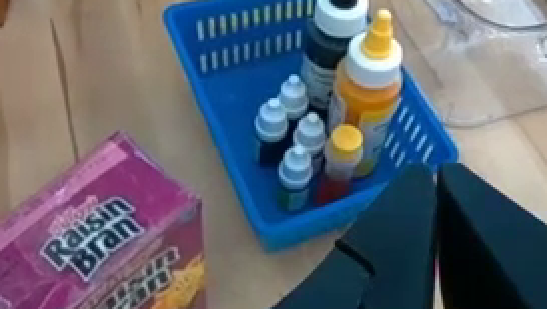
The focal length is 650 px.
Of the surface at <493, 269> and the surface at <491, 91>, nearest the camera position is the surface at <493, 269>.
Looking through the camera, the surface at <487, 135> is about 41 centimeters away.
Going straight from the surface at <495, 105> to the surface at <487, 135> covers 3 centimeters.
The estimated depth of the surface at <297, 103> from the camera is 36 centimeters.
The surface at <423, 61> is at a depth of 44 centimeters.
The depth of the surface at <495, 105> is 42 centimeters.
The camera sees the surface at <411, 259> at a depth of 7 centimeters.
